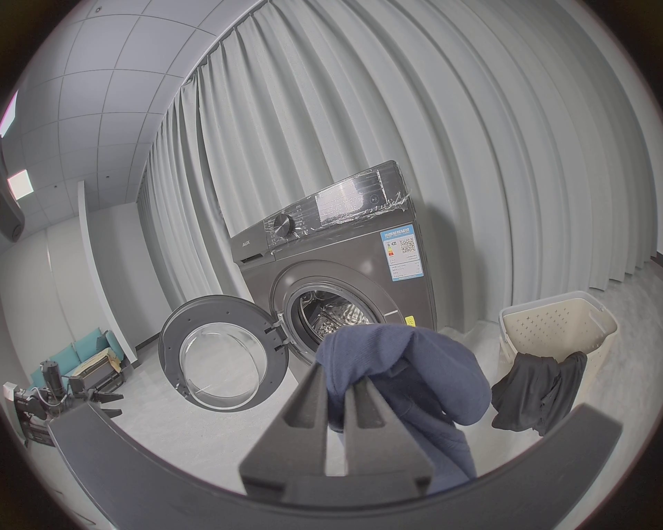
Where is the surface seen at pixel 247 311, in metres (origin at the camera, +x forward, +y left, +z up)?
(0.535, 0.275, -0.153)

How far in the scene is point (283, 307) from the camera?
0.587m

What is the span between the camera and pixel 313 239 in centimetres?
42.5

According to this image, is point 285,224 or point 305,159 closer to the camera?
point 285,224

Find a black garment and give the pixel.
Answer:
(538,389)

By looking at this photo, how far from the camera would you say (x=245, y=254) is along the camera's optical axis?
1.812 feet

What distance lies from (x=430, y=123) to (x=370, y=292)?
0.788 metres

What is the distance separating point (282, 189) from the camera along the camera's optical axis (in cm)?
100.3

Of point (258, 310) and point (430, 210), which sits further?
point (430, 210)

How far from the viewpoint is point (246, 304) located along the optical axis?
21.49 inches

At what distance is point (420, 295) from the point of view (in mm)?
360

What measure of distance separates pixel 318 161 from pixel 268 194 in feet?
1.318

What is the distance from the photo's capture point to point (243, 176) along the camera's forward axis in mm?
1092

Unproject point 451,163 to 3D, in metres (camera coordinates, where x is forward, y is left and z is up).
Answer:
(0.659, -0.547, 0.465)

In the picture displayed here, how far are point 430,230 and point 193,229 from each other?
174.7cm

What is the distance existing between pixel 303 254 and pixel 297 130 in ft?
2.699

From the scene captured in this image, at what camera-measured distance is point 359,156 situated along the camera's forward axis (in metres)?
0.819

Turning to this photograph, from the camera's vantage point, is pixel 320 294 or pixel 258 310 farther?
pixel 320 294
